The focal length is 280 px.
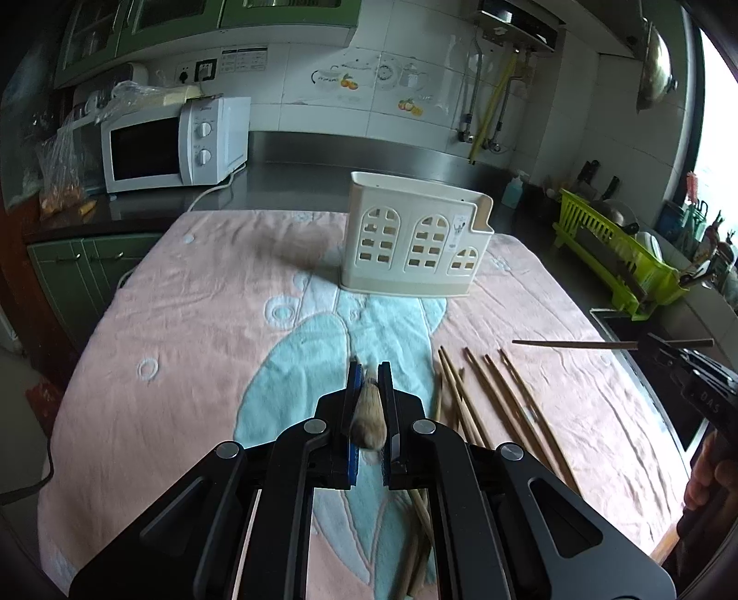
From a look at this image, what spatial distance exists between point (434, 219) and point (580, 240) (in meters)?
0.639

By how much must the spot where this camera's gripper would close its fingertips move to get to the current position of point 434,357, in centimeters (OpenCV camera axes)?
(7.0, 3.1, 17.8)

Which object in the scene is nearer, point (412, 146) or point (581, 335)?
point (581, 335)

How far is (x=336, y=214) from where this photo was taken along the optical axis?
0.566m

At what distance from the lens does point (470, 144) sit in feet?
3.319

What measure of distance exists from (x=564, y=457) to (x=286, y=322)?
345mm

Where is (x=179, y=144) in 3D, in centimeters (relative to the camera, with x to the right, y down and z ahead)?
(-49.6, -39.4, 52.7)

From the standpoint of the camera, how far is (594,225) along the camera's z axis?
0.608 m

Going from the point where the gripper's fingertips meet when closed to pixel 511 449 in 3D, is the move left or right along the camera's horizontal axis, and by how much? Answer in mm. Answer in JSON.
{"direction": "right", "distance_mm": 36}

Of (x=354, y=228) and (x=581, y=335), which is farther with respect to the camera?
(x=581, y=335)

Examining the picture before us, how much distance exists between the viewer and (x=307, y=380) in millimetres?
259

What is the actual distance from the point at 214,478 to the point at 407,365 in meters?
0.258

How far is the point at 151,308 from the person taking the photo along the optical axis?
0.911 ft

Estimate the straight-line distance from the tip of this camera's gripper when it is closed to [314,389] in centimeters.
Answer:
14.2

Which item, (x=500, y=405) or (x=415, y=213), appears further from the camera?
(x=415, y=213)

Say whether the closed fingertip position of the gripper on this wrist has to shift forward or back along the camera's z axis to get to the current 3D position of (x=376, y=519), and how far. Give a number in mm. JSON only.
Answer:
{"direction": "forward", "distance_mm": 37}

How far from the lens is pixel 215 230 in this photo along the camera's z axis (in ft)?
1.463

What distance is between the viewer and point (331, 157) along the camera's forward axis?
0.972 metres

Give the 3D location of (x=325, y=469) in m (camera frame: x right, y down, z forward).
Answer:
(-0.012, 0.043, 0.062)

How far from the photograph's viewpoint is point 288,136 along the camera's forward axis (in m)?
0.888

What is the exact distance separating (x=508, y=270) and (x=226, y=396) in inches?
20.32

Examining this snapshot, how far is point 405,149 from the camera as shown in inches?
39.09

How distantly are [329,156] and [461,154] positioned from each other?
542 millimetres

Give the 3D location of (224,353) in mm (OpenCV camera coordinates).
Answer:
(-150, 56, 258)

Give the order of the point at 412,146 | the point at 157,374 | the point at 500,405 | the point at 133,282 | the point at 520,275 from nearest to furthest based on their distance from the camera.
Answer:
the point at 157,374 < the point at 500,405 < the point at 133,282 < the point at 520,275 < the point at 412,146

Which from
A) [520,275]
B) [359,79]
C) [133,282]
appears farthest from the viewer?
[359,79]

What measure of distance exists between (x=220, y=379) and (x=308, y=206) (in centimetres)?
46.5
